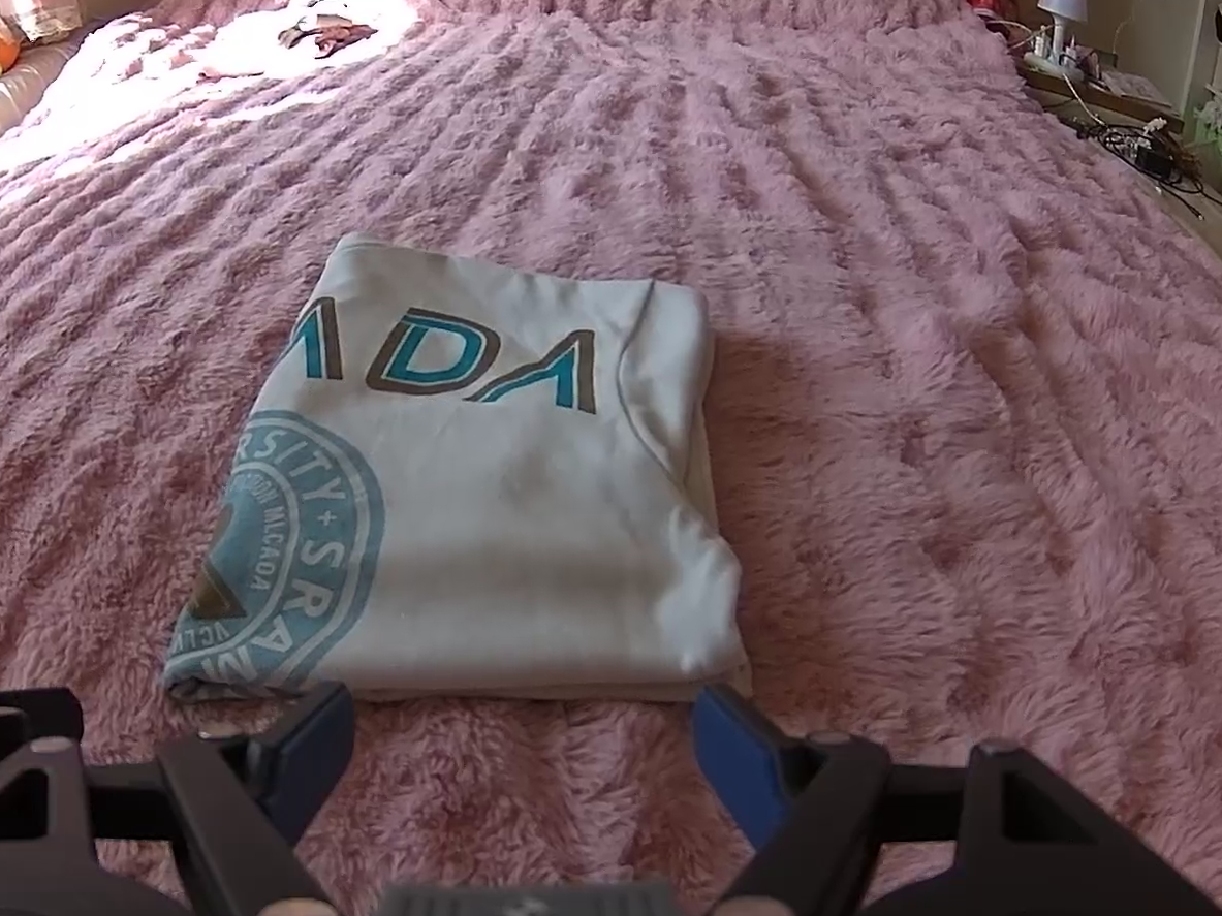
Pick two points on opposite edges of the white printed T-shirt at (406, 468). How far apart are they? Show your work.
Real size ≈ 24.2 cm
Endpoints: (232, 465), (710, 474)
Apparent size = √((710 − 232)² + (474 − 465)²) = 478 px
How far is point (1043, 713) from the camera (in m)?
0.267
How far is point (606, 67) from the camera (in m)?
1.024
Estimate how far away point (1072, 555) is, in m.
0.324
